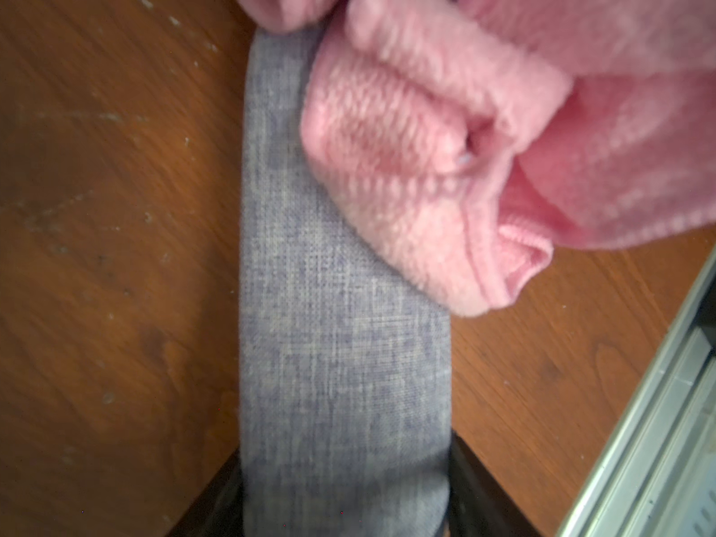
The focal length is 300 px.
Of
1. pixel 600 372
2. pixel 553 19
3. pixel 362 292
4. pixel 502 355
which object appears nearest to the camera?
pixel 553 19

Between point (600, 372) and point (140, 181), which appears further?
point (600, 372)

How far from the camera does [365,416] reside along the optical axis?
0.074 meters

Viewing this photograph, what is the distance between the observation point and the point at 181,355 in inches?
3.67

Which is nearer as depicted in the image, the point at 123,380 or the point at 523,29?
the point at 523,29

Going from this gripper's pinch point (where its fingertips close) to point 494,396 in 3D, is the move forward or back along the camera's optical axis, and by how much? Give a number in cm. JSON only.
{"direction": "forward", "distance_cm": 4.3}

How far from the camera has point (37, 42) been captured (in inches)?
3.09

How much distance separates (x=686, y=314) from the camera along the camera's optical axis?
0.188 meters

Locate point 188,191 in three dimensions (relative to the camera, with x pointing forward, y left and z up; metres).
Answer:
(0.092, 0.052, 0.022)

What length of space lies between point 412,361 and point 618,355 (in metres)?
0.160

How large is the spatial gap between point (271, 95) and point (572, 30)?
61 mm

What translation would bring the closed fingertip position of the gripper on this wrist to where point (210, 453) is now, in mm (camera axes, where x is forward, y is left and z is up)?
(3, 48, -6)

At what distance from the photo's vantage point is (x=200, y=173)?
0.303 feet

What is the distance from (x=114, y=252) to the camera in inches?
3.39

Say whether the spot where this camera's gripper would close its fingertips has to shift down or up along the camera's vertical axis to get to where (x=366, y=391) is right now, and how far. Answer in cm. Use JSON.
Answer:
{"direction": "up", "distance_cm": 2.3}

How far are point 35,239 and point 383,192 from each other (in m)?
0.095

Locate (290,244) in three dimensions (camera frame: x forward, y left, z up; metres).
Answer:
(0.071, 0.016, 0.005)

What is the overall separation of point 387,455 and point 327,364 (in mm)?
26

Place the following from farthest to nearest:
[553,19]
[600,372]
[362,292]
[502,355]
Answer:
[600,372] → [502,355] → [362,292] → [553,19]

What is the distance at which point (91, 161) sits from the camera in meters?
0.083

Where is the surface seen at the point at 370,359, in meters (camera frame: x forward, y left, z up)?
(0.074, -0.003, -0.021)

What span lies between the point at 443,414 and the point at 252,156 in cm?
8.0

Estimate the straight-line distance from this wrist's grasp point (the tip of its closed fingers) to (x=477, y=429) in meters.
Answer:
0.070

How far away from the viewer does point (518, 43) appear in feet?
0.171

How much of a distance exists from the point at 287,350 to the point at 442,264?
0.134 feet

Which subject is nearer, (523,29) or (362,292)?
(523,29)

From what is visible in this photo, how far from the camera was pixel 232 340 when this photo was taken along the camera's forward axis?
98 millimetres
